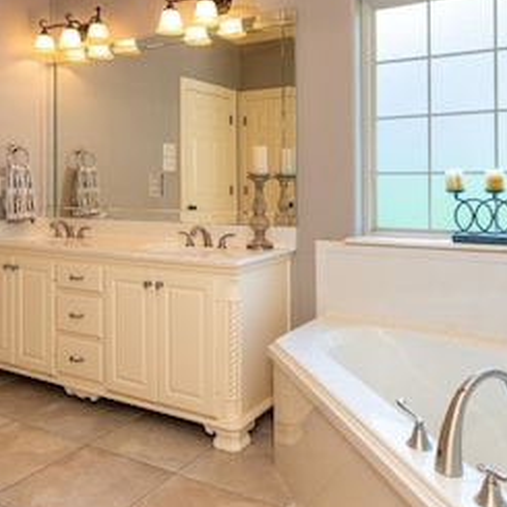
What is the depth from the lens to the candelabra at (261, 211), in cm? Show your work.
Edges: (260, 173), (260, 250)
True span across the line of sight ≈ 37.4 cm
Span in the image = 250 − 173 = 77 px
Focal length ≈ 560 px
Distance from the camera = focal length × true span / span in the image = 560 × 37.4 / 77 = 272.0 cm
